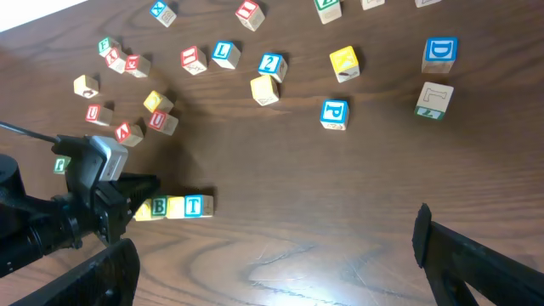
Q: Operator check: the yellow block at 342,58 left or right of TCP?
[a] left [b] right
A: b
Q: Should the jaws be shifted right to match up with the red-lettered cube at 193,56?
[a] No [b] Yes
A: a
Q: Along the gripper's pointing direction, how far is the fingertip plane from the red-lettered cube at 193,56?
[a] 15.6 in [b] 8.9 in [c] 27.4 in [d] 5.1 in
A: a
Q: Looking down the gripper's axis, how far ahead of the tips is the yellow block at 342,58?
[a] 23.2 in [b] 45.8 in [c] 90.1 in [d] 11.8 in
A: d
